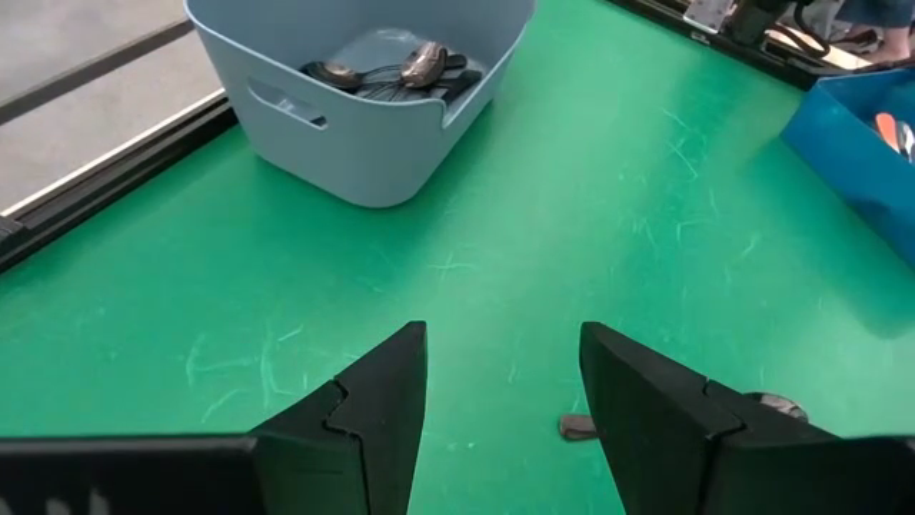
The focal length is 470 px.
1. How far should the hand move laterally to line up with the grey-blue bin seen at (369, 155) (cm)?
left by 7.2
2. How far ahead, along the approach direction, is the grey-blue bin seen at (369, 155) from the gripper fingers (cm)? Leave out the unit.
21.2
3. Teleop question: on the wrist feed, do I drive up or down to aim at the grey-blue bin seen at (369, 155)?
up
